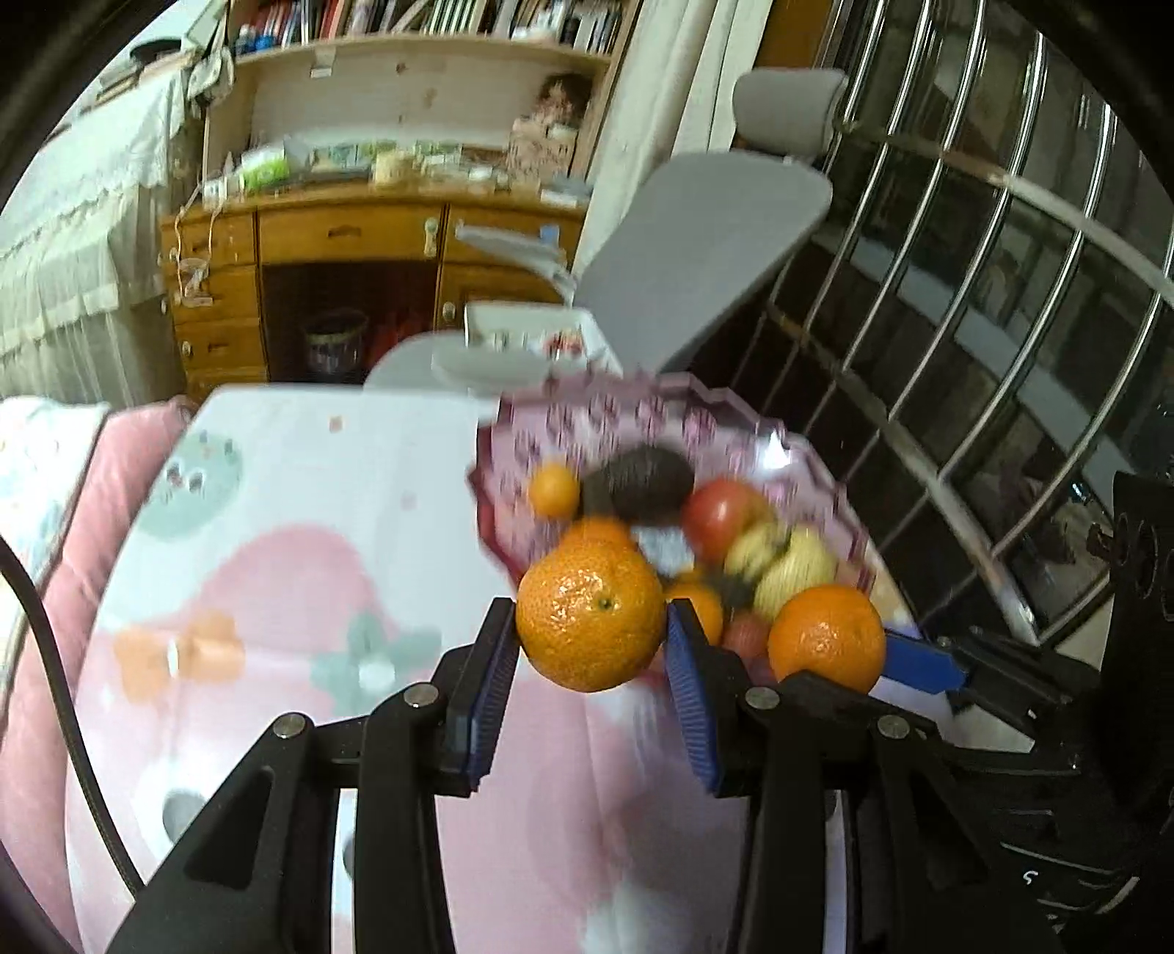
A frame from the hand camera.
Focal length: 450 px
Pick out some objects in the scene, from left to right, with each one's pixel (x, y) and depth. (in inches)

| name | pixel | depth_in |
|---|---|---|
| wooden desk | [277, 260] | 31.9 |
| pink fruit basket | [580, 422] | 13.5 |
| gray office chair | [705, 232] | 21.2 |
| red apple | [717, 512] | 11.3 |
| yellow-green fruit | [806, 563] | 8.6 |

